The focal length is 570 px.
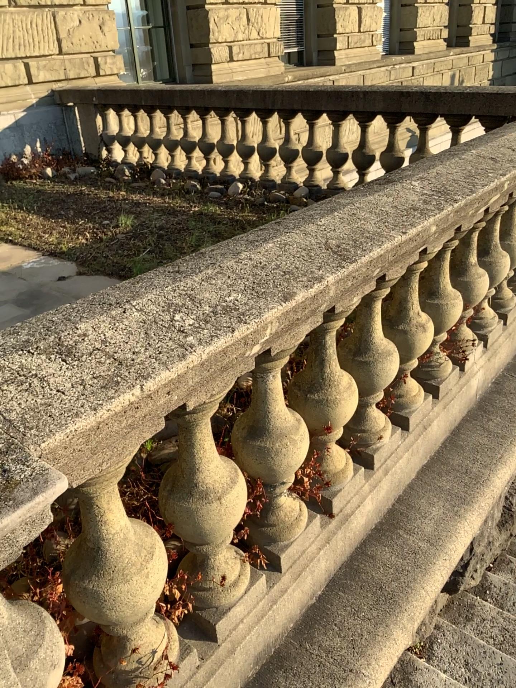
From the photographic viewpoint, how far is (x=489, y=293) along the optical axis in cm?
241

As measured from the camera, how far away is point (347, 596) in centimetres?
168

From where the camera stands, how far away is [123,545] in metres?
1.10

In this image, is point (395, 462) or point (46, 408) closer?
point (46, 408)

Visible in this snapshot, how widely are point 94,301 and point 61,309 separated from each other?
0.20 feet

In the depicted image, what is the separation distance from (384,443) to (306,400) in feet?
1.57

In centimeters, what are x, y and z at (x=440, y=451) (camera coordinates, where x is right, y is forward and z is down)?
(73, 227, 46)

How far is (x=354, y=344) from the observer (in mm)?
1844

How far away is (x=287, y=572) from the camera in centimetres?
157

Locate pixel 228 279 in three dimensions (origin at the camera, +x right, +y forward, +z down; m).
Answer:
(-0.06, 1.11, -0.11)

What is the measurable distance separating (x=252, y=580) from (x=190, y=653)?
0.23m

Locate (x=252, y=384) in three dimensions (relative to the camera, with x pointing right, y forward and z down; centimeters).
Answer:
(-1, 140, 12)

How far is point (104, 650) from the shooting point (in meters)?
1.19

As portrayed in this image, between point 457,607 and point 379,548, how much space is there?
927mm

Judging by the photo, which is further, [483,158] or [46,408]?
[483,158]

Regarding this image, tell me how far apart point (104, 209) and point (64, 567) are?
3808 mm

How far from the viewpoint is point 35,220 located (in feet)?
14.4

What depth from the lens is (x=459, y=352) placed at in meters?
2.38

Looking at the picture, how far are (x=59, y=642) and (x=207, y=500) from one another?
1.26ft

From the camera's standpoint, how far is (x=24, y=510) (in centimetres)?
62

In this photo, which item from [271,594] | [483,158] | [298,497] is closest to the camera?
[271,594]

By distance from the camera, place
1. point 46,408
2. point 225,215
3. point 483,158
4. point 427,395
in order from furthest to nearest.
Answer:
1. point 225,215
2. point 427,395
3. point 483,158
4. point 46,408

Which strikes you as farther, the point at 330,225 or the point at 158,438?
the point at 158,438
